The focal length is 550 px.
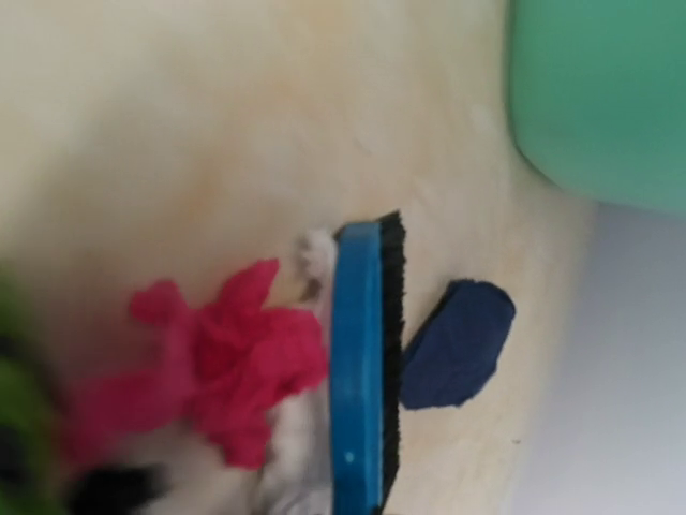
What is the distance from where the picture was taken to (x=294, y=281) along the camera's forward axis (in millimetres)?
132

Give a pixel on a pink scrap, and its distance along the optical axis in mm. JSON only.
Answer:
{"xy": [247, 365], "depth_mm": 109}

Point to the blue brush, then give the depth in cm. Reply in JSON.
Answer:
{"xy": [357, 354], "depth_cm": 10.9}

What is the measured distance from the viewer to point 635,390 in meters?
0.39

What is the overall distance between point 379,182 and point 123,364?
0.294ft

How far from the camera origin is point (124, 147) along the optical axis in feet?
0.29

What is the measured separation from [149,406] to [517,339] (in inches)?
9.88

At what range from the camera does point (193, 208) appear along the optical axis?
10.3 cm

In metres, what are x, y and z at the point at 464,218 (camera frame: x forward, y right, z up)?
(0.212, 0.050, 0.015)

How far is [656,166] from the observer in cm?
21.2

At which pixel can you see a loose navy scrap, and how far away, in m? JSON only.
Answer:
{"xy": [459, 343], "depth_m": 0.215}

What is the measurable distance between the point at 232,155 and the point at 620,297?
42.9cm

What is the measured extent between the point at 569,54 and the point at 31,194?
0.21m

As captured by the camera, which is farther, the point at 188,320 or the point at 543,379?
the point at 543,379

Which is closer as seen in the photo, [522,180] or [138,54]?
[138,54]

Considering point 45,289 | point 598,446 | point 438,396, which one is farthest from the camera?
point 598,446

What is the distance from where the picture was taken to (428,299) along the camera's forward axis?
0.20 m

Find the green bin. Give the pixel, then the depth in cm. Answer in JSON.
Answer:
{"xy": [600, 97], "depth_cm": 20.5}

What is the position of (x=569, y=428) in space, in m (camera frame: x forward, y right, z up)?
(0.395, 0.180, -0.133)

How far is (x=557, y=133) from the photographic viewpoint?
0.23 meters

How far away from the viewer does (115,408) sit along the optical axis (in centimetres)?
9.0
